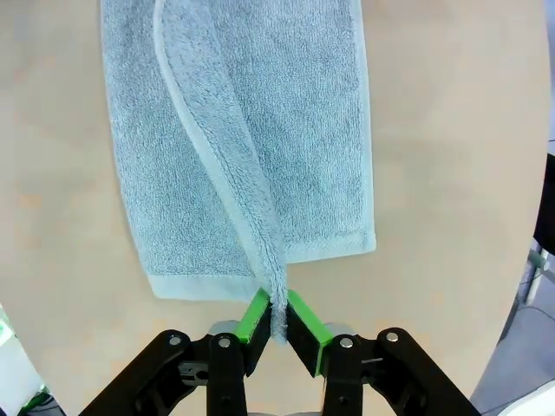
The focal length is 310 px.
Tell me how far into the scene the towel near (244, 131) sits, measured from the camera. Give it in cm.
19 cm
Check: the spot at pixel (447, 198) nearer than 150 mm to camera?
No
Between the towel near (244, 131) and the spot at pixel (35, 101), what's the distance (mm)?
181 mm
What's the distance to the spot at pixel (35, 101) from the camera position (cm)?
19 cm
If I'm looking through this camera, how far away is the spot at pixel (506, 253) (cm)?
26 cm
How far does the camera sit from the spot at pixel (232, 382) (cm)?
8 cm
